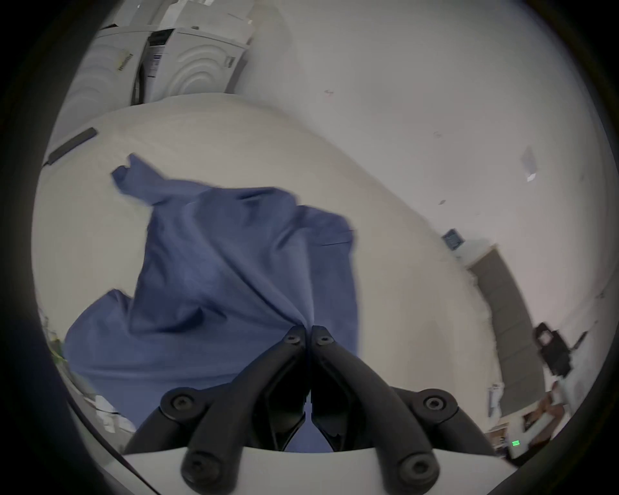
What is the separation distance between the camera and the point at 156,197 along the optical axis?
0.18 m

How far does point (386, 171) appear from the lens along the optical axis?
0.99m

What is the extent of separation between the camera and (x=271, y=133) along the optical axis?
0.54 metres

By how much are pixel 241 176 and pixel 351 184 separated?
39.1 cm

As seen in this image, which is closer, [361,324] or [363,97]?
[361,324]

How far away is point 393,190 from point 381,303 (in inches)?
37.61

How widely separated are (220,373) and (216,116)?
66.9 centimetres

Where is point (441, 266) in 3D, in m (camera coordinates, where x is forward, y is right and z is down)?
(0.660, 0.573, 0.081)

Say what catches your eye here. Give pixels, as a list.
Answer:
- dark phone (72, 146)
- shirt (213, 267)

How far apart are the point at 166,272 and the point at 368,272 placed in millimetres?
329

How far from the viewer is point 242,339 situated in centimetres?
15.5

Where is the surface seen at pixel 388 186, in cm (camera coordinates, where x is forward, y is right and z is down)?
(104.4, 49.1, -38.9)

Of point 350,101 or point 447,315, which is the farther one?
point 350,101

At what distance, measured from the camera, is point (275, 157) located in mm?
433

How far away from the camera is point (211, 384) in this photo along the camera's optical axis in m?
0.12

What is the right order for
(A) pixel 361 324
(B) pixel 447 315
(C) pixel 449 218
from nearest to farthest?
(A) pixel 361 324 < (B) pixel 447 315 < (C) pixel 449 218

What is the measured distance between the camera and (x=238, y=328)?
160mm

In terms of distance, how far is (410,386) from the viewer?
0.24 meters
